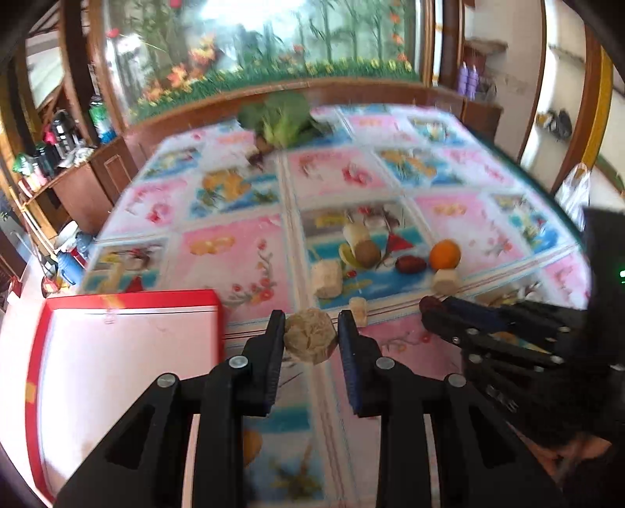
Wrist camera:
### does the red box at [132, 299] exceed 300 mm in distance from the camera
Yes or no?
No

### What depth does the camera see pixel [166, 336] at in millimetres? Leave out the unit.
167

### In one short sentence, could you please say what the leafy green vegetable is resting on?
The leafy green vegetable is on the table's patterned cloth.

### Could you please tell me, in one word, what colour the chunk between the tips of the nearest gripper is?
Beige

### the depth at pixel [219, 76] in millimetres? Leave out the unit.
870

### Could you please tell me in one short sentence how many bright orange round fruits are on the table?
There is one bright orange round fruit on the table.

